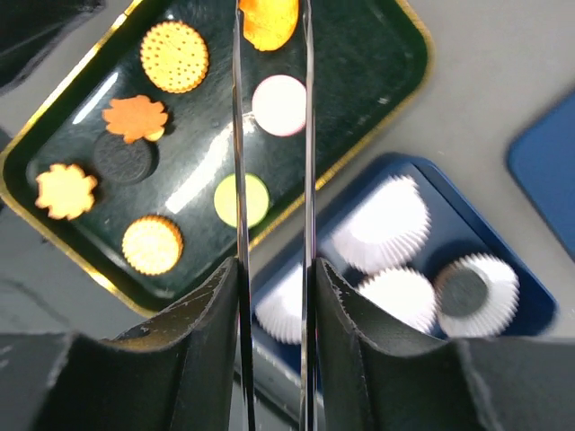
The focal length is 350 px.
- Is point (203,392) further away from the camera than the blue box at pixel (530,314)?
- No.
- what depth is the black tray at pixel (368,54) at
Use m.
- ~0.269m.
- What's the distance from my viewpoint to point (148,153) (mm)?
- ~268mm.
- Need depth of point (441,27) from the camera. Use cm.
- ~26.9cm.
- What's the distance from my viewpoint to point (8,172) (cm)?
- ~27.0cm.
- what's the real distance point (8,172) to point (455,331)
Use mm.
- ~397mm.
